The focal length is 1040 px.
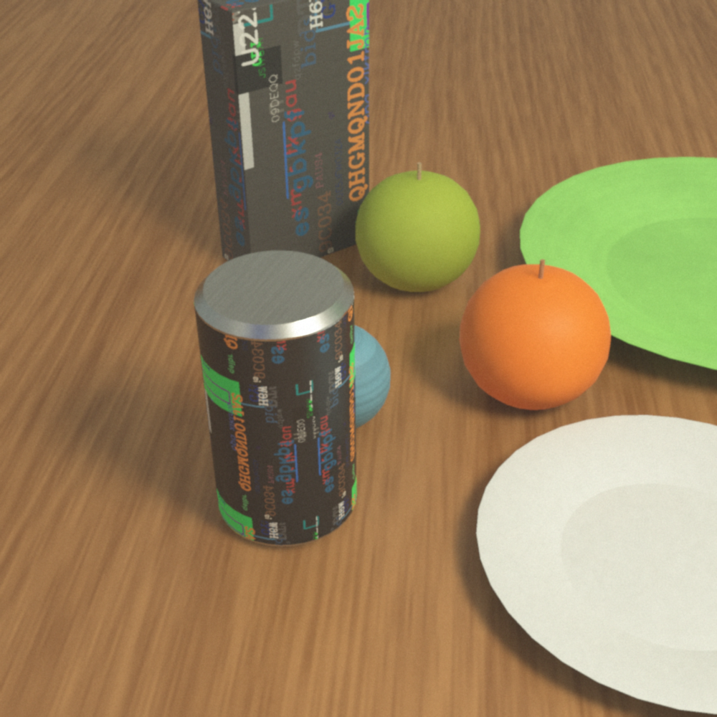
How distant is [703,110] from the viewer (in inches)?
34.76

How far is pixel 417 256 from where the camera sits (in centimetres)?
60.9

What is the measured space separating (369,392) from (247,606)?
0.123 metres

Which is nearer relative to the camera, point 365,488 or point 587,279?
point 365,488

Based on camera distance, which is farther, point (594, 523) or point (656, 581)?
point (594, 523)

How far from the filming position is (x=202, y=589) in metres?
0.455

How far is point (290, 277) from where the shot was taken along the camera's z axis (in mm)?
433

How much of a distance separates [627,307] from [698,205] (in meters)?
0.148

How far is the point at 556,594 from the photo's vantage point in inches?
17.28

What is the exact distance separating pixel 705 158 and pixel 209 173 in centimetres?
36.7

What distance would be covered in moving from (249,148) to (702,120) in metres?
0.438

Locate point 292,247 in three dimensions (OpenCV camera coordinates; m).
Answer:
(-0.042, -0.072, 0.668)

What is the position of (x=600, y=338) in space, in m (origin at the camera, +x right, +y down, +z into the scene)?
(0.121, -0.010, 0.521)

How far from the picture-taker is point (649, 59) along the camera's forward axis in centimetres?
98.2

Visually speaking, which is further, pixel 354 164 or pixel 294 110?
pixel 354 164

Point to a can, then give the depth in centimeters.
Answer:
[279, 394], 41.9 centimeters

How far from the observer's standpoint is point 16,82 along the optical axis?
37.31 inches

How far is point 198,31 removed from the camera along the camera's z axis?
1058mm
